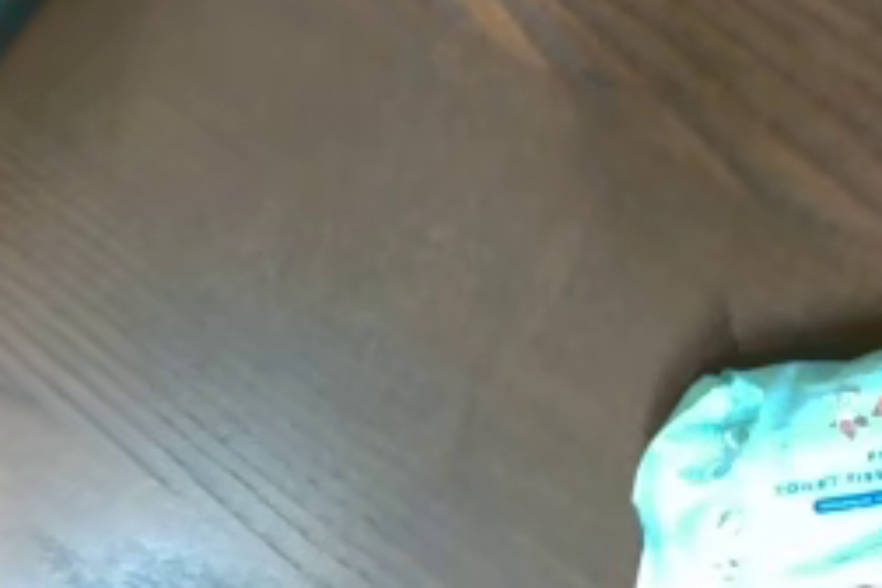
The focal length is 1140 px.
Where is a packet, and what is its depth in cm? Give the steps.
Position in the image: (838, 474)
Edge pixels: (819, 364), (845, 586)
Size in pixels = √((845 - 819)² + (586 - 364)²) = 224 px
Actual size ≈ 6.6 cm
Distance = focal length · actual size / size in pixels = 1140 · 6.6 / 224 = 33.6 cm
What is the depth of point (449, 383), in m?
0.369
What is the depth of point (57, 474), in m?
0.373
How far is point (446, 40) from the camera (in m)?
0.374
